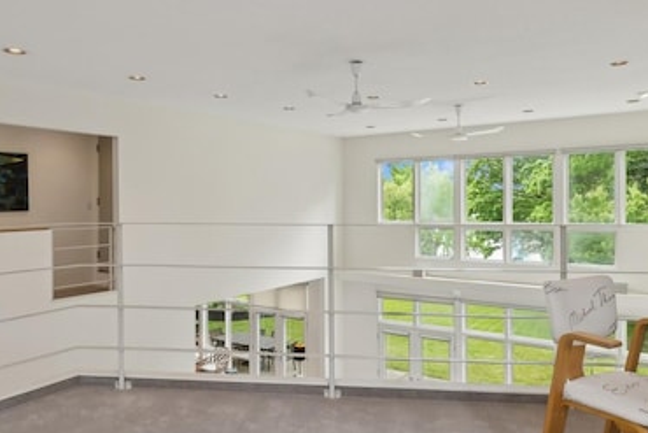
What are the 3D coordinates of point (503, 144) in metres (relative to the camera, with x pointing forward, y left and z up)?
(8.22, -2.86, 1.15)

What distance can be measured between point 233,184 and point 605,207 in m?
5.37

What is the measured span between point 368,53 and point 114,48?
1.95m

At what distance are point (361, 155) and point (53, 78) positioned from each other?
19.0 ft

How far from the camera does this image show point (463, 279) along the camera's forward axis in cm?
841

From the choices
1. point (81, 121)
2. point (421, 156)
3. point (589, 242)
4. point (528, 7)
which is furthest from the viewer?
point (421, 156)

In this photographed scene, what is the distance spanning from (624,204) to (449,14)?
5.47m

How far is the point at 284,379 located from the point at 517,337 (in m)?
6.02

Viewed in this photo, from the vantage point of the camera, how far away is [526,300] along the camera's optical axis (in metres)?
7.74

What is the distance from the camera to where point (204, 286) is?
22.7 feet

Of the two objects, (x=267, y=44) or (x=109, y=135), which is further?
(x=109, y=135)

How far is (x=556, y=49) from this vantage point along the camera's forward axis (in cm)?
401

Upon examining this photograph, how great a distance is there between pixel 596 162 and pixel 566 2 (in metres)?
5.16

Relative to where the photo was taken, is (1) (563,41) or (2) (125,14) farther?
(1) (563,41)

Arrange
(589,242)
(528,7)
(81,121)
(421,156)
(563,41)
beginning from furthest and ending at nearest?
(421,156), (589,242), (81,121), (563,41), (528,7)

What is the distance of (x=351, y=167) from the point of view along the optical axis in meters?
9.78

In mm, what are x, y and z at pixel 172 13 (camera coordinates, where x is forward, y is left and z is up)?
(3184, 944, 1268)

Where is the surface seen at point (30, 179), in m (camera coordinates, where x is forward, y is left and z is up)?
(6.91, 3.95, 0.50)

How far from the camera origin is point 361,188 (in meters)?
9.72

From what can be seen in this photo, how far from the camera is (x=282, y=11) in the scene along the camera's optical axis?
316 cm

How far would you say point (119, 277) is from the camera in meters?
3.32

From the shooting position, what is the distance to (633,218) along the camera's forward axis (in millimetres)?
7282

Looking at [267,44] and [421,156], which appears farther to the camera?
[421,156]
